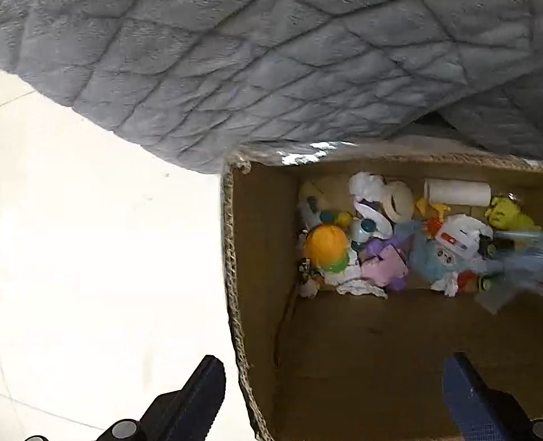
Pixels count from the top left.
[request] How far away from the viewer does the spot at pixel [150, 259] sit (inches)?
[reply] ~23.7 inches
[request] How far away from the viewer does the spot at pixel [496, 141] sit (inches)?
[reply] ~13.8 inches
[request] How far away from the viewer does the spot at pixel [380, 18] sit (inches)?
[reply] ~6.0 inches
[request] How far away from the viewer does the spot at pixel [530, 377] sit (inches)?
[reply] ~8.8 inches
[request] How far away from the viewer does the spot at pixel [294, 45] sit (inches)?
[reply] ~7.4 inches
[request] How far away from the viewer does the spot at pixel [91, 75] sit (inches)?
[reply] ~7.4 inches
